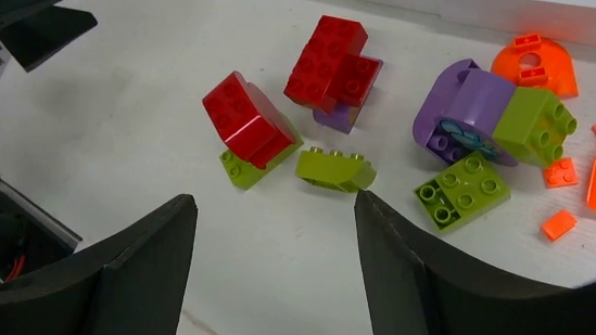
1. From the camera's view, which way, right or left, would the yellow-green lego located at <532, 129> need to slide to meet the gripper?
left
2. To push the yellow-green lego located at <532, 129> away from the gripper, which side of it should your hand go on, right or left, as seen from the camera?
left
